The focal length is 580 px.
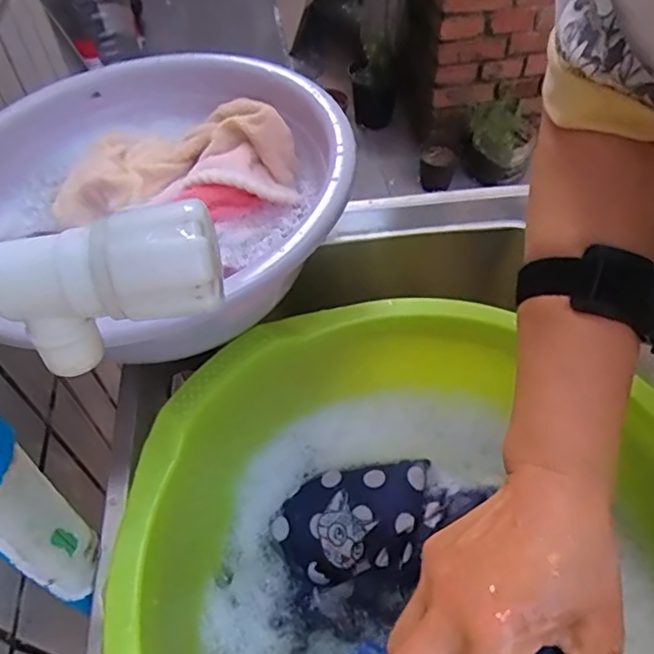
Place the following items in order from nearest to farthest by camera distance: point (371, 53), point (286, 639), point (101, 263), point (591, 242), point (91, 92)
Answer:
1. point (101, 263)
2. point (591, 242)
3. point (286, 639)
4. point (91, 92)
5. point (371, 53)

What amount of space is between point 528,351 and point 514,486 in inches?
2.92

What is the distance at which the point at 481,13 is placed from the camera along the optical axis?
146.3 centimetres

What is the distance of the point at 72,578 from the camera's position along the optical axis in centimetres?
34.7

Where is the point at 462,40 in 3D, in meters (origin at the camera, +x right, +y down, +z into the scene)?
(0.356, -0.752, 1.519)

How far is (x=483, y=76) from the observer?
1.57 m

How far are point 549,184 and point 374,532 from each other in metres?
0.28

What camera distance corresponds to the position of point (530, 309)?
32.4cm

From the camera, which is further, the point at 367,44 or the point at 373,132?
the point at 373,132

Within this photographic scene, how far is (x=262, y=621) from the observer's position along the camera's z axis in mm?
435

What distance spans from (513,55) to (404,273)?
1.18 m

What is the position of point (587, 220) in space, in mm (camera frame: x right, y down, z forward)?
(138, -57, 308)

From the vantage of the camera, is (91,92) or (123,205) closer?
(123,205)

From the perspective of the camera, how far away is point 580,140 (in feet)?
1.02

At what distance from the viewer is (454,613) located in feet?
0.89

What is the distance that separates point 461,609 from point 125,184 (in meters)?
0.40

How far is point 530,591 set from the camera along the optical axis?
26.3 centimetres

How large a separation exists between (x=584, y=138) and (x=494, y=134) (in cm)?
130.6

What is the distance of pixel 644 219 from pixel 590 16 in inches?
4.25

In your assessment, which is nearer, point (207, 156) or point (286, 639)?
point (286, 639)

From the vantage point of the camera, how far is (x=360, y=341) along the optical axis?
0.48m

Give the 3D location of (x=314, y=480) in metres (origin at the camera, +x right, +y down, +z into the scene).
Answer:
(-0.010, 0.129, 0.486)

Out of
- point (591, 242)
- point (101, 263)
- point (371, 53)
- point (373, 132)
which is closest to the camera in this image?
point (101, 263)
